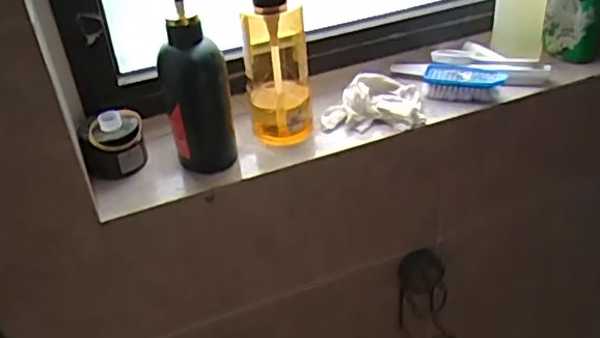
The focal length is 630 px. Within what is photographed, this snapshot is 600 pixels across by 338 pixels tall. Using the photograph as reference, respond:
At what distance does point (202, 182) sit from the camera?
0.671 metres

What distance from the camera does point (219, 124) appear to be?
660 mm

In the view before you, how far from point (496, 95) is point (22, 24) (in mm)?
523

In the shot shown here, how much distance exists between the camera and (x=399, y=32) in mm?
817

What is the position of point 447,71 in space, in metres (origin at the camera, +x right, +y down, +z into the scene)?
(0.180, -0.120, 0.770)

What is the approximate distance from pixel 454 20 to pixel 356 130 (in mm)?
242

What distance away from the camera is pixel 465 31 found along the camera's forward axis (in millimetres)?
873

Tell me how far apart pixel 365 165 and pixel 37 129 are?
33.4cm

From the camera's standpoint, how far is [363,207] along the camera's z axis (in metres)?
0.714

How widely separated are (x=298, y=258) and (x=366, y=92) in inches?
8.15

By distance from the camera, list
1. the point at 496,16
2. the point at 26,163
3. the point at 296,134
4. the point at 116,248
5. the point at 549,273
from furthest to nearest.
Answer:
1. the point at 549,273
2. the point at 496,16
3. the point at 296,134
4. the point at 116,248
5. the point at 26,163

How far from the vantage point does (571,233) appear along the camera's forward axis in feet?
3.251

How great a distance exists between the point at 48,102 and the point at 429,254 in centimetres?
51.4

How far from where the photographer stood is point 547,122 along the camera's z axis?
2.665ft

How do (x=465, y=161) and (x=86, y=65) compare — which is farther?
(x=465, y=161)

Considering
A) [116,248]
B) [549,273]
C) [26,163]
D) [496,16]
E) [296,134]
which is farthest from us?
[549,273]

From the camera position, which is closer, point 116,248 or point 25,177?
point 25,177

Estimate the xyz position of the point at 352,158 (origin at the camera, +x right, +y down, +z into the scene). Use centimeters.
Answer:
(5.7, -1.2, 69.1)

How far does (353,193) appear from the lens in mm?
695

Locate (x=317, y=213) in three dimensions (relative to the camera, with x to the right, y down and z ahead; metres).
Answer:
(0.019, 0.049, 0.700)

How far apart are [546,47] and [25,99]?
0.660m

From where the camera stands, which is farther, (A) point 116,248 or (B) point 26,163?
(A) point 116,248

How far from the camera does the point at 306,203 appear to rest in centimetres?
69.1
